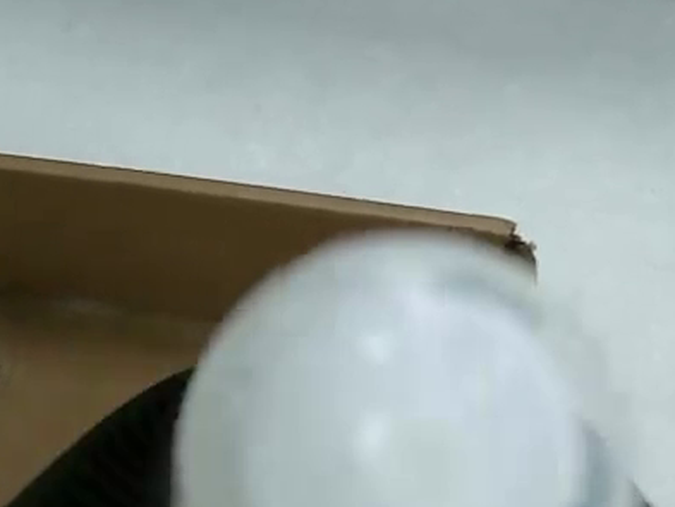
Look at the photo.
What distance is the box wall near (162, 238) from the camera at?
Depth: 17.8 centimetres.
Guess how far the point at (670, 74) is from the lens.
That's 27.2 centimetres.
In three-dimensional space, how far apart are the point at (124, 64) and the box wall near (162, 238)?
Approximately 10.4 centimetres.
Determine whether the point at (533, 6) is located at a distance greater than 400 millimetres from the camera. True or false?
false
